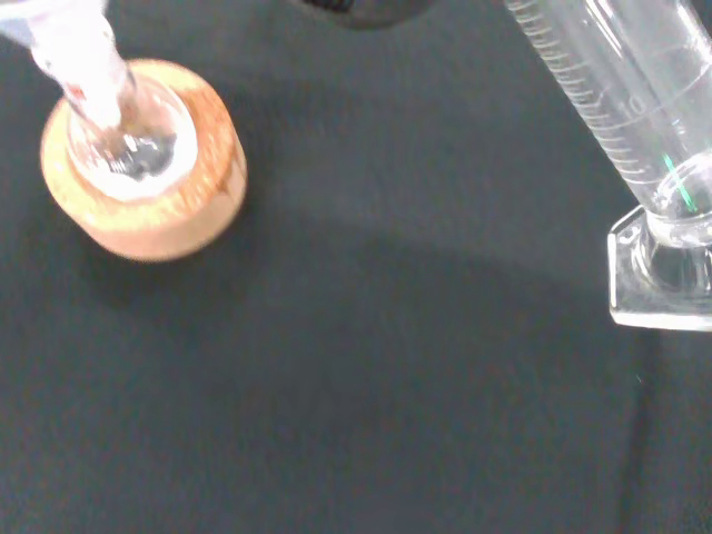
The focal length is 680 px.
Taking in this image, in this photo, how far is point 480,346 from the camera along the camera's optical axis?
0.280 meters

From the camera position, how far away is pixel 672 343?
279mm

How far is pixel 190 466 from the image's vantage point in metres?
0.267

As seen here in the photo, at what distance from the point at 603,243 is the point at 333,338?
0.404 ft

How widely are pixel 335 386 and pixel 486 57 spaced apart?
17.3 cm

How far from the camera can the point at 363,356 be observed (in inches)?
11.03

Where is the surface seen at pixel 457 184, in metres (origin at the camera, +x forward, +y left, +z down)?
(0.306, -0.044, -0.038)

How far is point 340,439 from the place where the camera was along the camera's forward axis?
0.269 metres

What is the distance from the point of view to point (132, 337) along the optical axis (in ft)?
0.937

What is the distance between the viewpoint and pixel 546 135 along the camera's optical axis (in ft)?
1.025

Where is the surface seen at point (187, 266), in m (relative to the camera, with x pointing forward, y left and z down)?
(0.296, 0.075, -0.001)

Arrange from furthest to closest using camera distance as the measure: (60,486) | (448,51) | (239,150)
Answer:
(448,51)
(239,150)
(60,486)

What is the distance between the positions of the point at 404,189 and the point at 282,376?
3.90 inches

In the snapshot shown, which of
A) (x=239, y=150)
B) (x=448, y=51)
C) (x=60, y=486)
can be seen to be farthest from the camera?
(x=448, y=51)

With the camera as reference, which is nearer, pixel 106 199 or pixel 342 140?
pixel 106 199

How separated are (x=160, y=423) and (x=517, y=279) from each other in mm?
158

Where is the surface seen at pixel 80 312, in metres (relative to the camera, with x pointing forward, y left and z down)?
(0.290, 0.118, 0.019)

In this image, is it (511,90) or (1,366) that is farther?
(511,90)

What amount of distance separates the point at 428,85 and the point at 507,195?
0.220ft

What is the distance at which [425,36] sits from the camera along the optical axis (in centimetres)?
33.3

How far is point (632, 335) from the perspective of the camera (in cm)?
28.1

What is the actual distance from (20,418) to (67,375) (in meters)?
0.024
